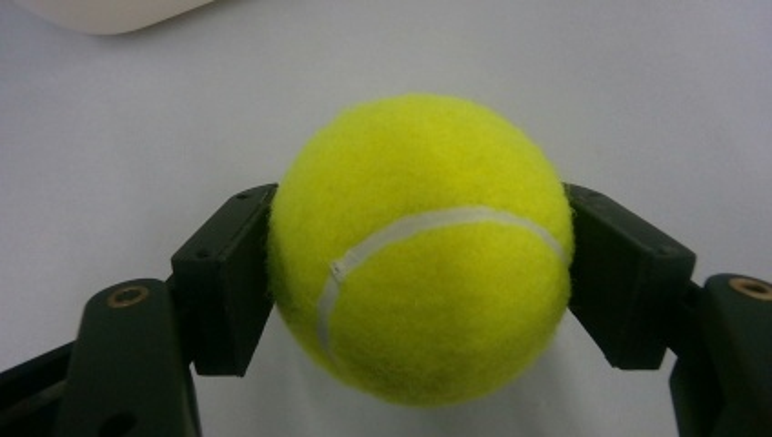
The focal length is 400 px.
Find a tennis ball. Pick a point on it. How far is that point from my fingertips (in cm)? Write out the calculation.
Where the fingertips would meet: pixel (416, 241), depth ≈ 11.2 cm
Tennis ball: pixel (421, 241), depth ≈ 6.7 cm
Forward = object depth - fingertip depth = 6.7 - 11.2 = -4.5 cm
Right of the fingertips ≈ -0.3 cm
Down from the fingertips ≈ -0.3 cm
Total distance = √(forward² + right² + down²) = √((-4.5)² + (-0.3)² + (-0.3)²) = 4.5 cm
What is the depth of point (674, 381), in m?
0.070
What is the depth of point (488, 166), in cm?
7.3
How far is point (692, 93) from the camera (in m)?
0.137
